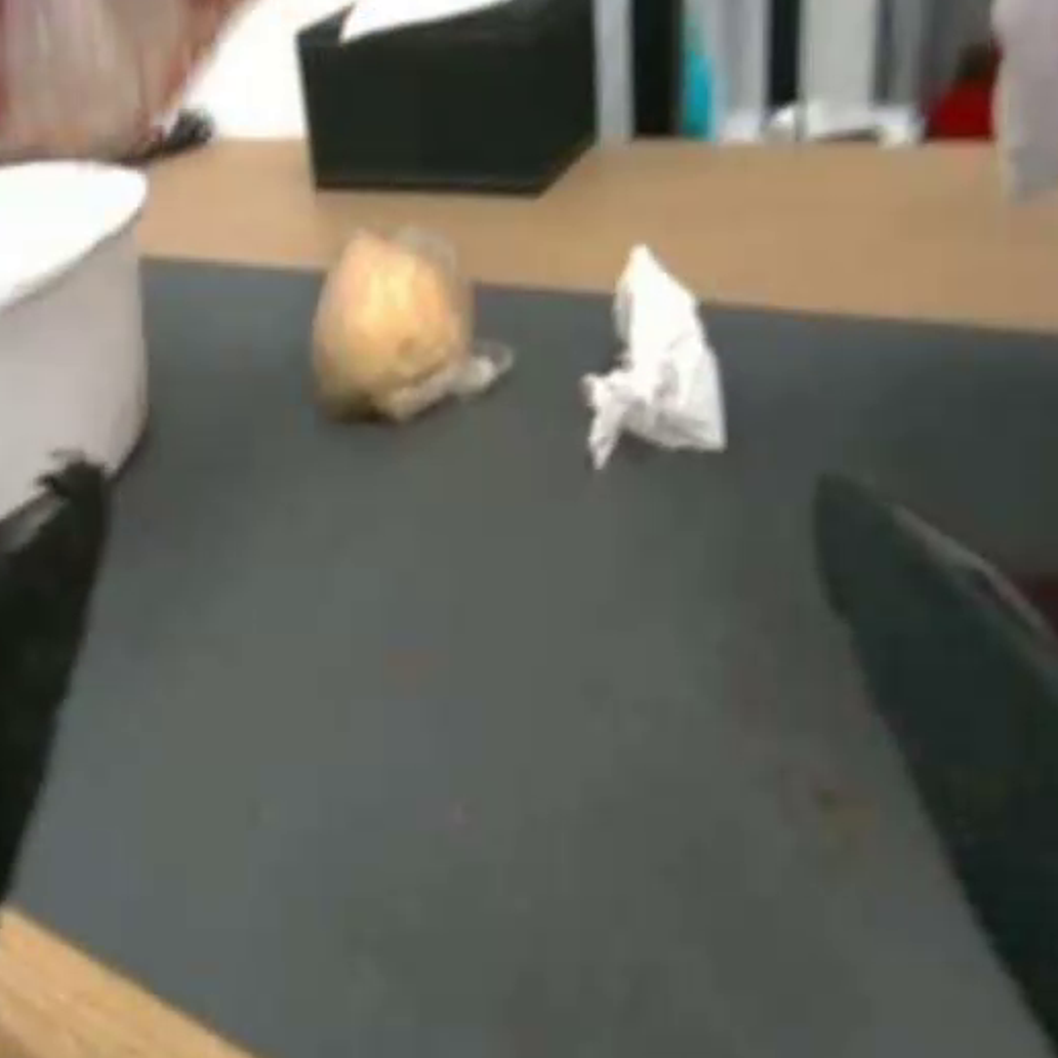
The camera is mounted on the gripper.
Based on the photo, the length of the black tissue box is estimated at 21.9cm.
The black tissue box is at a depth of 71.4cm.
